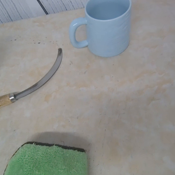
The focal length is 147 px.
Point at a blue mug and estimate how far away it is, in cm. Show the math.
Pixel: (106, 25)
Opposite edges: (72, 21), (130, 25)
Apparent span = √((130 - 72)² + (25 - 21)²) = 58 px
Actual span ≈ 11.4 cm
Depth = focal length × actual span / apparent span = 147 × 11.4 / 58 = 28.9 cm
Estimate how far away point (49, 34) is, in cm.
39.1
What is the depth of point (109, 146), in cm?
25.0
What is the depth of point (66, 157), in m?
0.226
